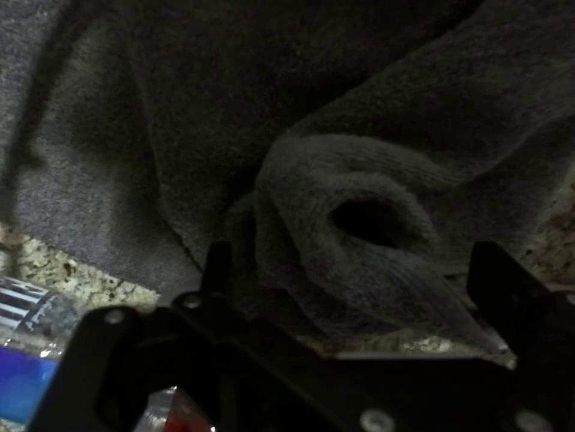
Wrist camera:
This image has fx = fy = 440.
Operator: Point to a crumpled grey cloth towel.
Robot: (305, 156)
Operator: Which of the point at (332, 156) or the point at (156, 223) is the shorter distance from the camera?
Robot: the point at (332, 156)
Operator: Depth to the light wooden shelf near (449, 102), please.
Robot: not visible
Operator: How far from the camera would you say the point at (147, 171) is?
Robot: 23.5 centimetres
